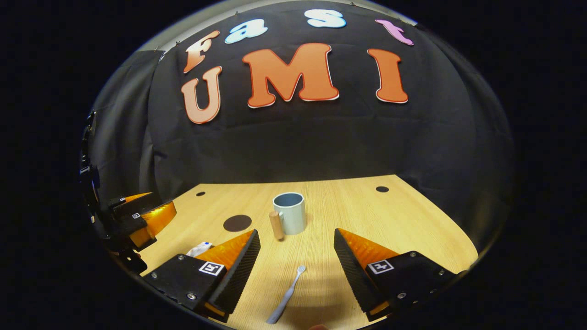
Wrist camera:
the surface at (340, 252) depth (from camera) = 4.3 inches.
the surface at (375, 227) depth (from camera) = 12.2 inches.
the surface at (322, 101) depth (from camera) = 19.1 inches.
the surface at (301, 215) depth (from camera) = 13.1 inches.
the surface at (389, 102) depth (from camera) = 17.1 inches.
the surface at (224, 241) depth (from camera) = 12.5 inches.
